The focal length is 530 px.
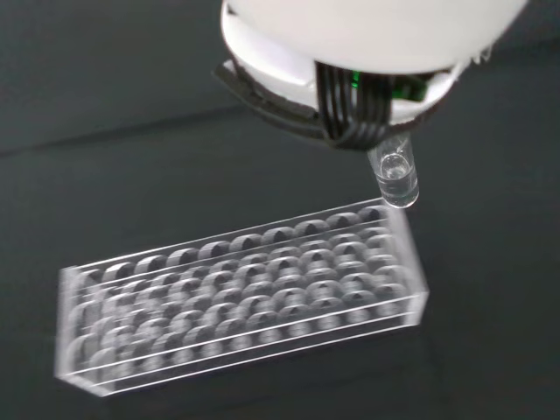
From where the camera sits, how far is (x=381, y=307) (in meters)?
0.428

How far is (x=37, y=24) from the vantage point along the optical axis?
0.669m

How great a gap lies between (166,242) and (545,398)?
0.329m

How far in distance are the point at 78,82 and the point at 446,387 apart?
1.618 ft

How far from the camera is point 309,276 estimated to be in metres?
0.450

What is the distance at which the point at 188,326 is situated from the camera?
1.457 ft

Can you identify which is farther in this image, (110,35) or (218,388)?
(110,35)

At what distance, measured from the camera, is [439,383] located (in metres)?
0.399

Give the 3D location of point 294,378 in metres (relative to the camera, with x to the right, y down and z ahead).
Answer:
(0.009, 0.130, 0.415)

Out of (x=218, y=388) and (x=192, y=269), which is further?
(x=192, y=269)

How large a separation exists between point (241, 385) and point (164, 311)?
0.299 feet

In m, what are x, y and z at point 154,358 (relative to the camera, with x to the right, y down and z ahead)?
(-0.104, 0.120, 0.435)

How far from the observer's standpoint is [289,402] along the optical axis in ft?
1.337

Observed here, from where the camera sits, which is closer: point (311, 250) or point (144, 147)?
point (311, 250)

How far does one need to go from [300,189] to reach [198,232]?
10.3 centimetres

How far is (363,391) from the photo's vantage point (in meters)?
0.404

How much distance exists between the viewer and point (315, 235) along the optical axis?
0.467 m

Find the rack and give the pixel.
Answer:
[246, 293]
